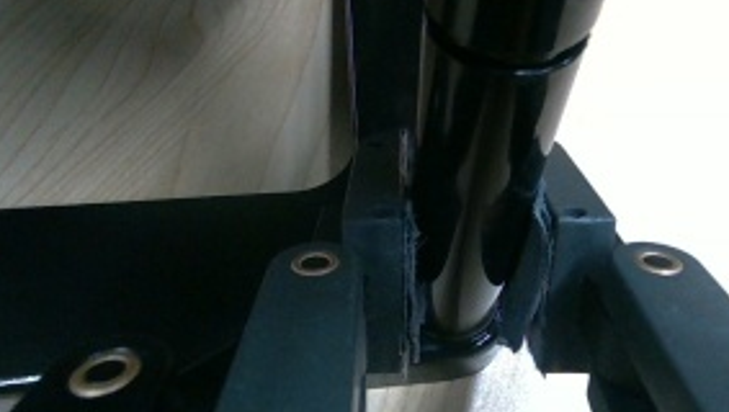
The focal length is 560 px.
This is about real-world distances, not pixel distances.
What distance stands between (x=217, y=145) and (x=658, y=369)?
0.375 feet

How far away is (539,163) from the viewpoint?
0.073 meters

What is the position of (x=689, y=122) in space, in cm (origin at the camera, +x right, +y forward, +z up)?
(8.8, 14.3, 2.3)

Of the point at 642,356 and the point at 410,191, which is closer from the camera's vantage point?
the point at 642,356

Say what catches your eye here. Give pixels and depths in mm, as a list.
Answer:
- glossy black post (490,75): 60 mm

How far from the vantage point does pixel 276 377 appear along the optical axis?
2.27 inches

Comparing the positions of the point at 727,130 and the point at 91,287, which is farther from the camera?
the point at 727,130

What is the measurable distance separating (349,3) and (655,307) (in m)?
0.126

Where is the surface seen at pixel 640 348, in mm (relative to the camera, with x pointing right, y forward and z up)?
(32, 63, -17)

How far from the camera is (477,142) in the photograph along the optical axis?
0.068 metres

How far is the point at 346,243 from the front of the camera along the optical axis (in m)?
0.080

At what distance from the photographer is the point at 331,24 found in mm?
167

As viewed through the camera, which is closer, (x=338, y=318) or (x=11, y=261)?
(x=338, y=318)

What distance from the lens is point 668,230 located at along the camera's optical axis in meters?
0.126

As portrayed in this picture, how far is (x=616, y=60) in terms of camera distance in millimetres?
156

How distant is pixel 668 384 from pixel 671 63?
0.428 feet

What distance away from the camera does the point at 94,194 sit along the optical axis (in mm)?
137

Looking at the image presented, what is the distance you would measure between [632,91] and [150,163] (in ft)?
0.423
